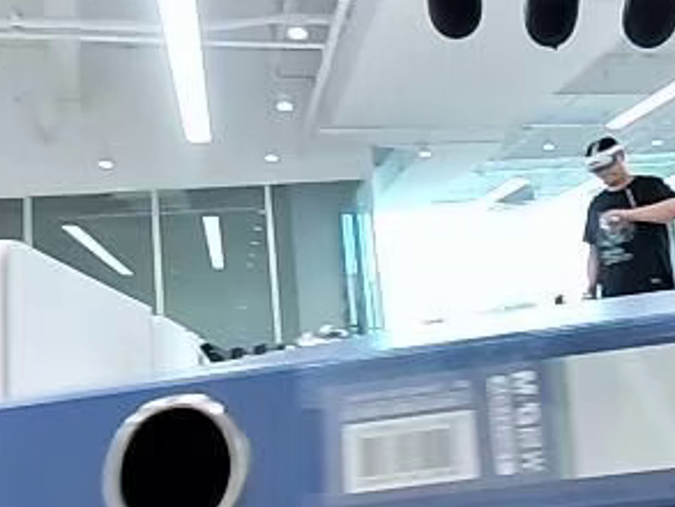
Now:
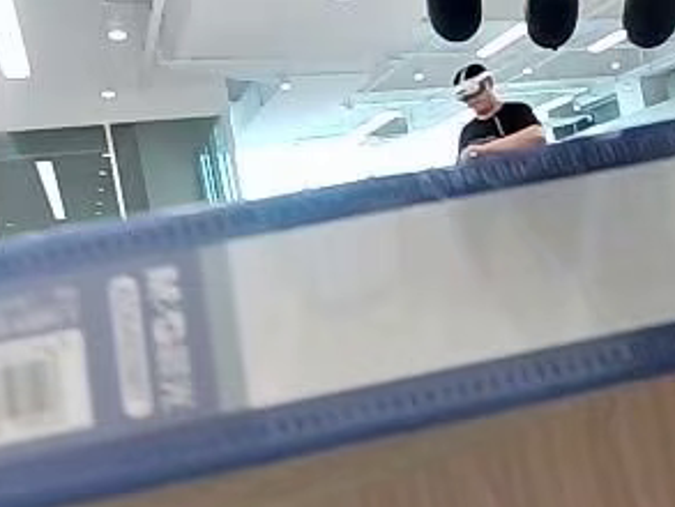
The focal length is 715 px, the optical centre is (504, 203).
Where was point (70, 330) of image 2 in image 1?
[463, 410]
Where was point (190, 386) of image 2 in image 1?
[541, 457]
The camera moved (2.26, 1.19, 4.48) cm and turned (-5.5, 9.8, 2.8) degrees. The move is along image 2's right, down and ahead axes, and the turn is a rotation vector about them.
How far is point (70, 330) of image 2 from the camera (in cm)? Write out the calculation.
Match in image 1: (463, 410)
Lens distortion: small
With the camera's turn undone = (463, 410) rotated by (5.5, -9.8, -2.8) degrees = (349, 346)
Parallax in x = 349 - 70 = 279 px
Pixels from centre = 349 - 504 = -155 px
Depth = (focal length * move right - pixels from centre * move ahead) / parallax = (715 * 2.26 - (-155) * 4.48) / 279 = (1615.9 - (-694.4)) / 279 = 2310.3 / 279 = 8.3 cm
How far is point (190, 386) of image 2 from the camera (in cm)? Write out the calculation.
Match in image 1: (541, 457)
Lens distortion: small
With the camera's turn undone = (541, 457) rotated by (5.5, -9.8, -2.8) degrees = (429, 384)
Parallax in x = 429 - 190 = 239 px
Pixels from centre = 429 - 504 = -75 px
Depth = (focal length * move right - pixels from centre * move ahead) / parallax = (715 * 2.26 - (-75) * 4.48) / 239 = (1615.9 - (-336)) / 239 = 1951.9 / 239 = 8.2 cm
